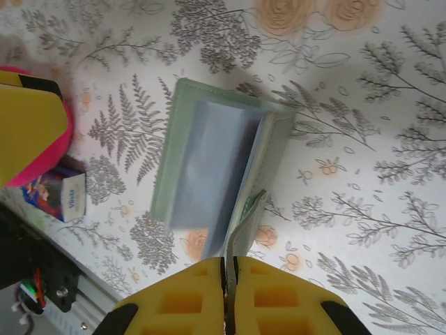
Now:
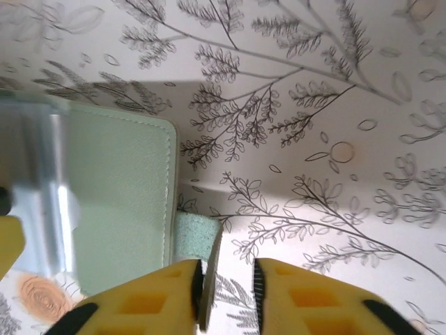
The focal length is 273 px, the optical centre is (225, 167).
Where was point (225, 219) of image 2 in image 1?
[393, 226]
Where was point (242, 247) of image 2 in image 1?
[399, 252]
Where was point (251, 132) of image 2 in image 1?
[443, 168]
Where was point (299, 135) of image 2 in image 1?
out of view
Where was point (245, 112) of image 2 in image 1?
[443, 152]
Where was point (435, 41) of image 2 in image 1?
out of view
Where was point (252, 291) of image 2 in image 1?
[395, 290]
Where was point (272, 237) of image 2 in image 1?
[431, 251]
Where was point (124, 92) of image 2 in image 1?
[343, 115]
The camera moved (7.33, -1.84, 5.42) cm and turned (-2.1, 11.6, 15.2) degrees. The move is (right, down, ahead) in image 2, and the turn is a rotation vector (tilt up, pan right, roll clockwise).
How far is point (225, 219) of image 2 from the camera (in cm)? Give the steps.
Same point in image 1: (393, 226)
Lens distortion: small
Corrected for the turn = (393, 226) rotated by (2.1, -11.6, -15.2) degrees = (331, 176)
Shift in x = 331 - 225 = 106 px
Pixels from centre = 331 - 225 = 106 px
Depth = (focal length * move right - pixels from centre * move ahead) / shift = (273 * 7.33 - 106 * 5.42) / 106 = (2001.09 - 574.52) / 106 = 1426.57 / 106 = 13.5 cm
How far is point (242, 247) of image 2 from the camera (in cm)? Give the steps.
Same point in image 1: (399, 252)
Lens distortion: small
Corrected for the turn = (399, 252) rotated by (2.1, -11.6, -15.2) degrees = (341, 197)
Shift in x = 341 - 242 = 99 px
Pixels from centre = 341 - 225 = 116 px
Depth = (focal length * move right - pixels from centre * move ahead) / shift = (273 * 7.33 - 116 * 5.42) / 99 = (2001.09 - 628.72) / 99 = 1372.37 / 99 = 13.9 cm
